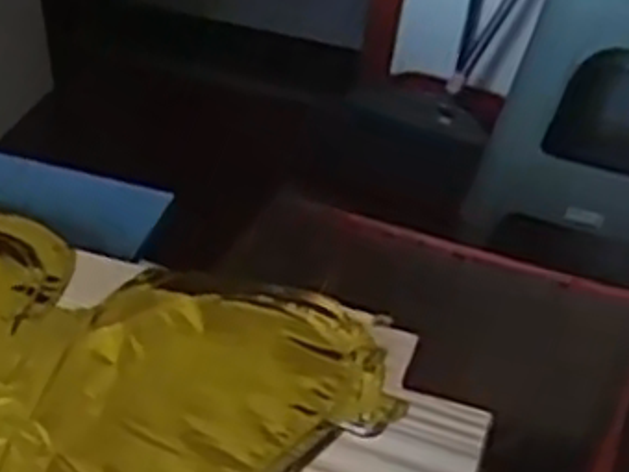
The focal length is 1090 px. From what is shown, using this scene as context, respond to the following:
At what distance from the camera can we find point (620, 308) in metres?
1.071

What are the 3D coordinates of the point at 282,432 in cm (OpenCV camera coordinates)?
(-1.5, 9.1, 50.7)

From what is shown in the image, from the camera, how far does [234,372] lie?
532 millimetres

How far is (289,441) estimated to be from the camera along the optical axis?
504 millimetres

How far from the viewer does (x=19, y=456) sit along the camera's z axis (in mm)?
460

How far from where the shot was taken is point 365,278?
1.109 metres

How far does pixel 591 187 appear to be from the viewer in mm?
2159

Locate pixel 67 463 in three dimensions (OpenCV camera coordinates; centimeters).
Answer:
(-10.6, 9.9, 46.1)

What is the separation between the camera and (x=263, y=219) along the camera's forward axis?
1069mm

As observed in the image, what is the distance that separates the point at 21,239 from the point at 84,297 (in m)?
0.062

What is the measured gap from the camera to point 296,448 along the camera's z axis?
49.9 cm

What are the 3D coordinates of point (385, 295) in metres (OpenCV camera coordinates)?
(0.068, 0.060, 1.123)

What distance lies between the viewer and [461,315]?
111.4 cm

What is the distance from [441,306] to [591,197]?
1129 mm
